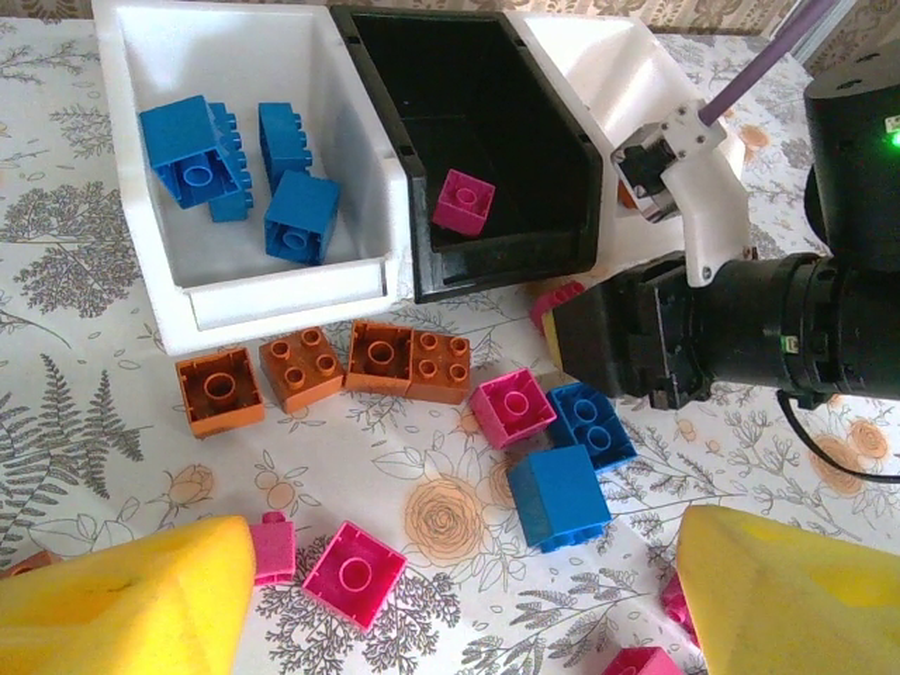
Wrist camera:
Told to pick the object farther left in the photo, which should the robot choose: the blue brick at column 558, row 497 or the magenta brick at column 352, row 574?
The magenta brick.
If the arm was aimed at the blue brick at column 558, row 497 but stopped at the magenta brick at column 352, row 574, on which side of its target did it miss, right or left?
Left.
